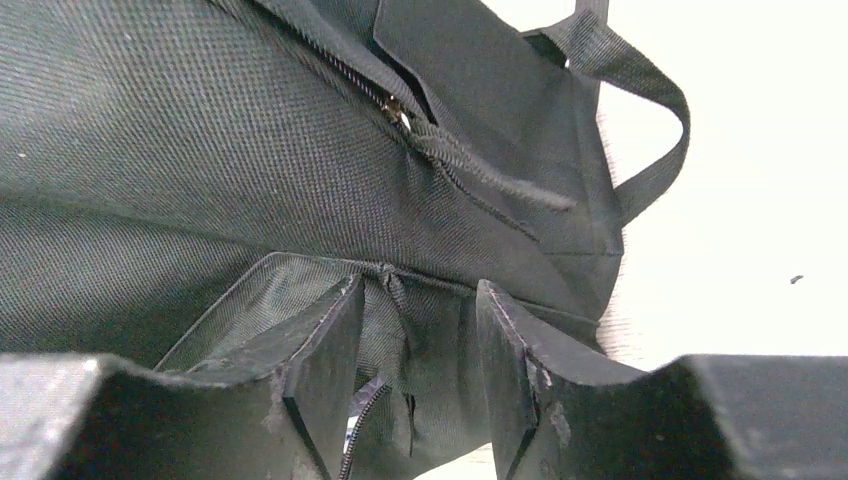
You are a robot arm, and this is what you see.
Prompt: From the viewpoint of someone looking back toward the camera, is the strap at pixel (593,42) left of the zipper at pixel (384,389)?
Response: yes

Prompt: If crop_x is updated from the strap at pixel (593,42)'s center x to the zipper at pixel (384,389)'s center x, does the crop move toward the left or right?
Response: left

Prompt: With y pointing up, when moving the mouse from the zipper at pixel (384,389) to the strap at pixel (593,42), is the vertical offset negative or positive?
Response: positive

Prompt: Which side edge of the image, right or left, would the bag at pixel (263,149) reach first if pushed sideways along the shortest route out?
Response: left

